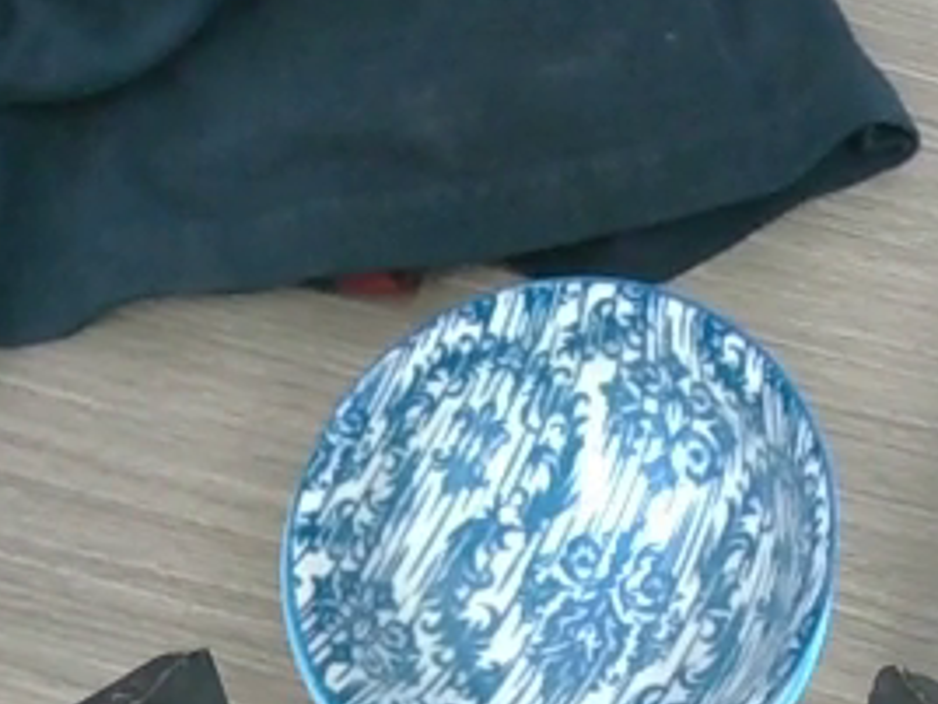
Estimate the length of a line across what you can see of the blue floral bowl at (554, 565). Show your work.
Real size ≈ 11.8 cm
Opposite edges: (285, 558), (834, 558)
Apparent size = 834 - 285 = 549 px
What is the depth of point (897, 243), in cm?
40.6
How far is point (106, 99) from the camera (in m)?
0.386
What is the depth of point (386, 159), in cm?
37.2
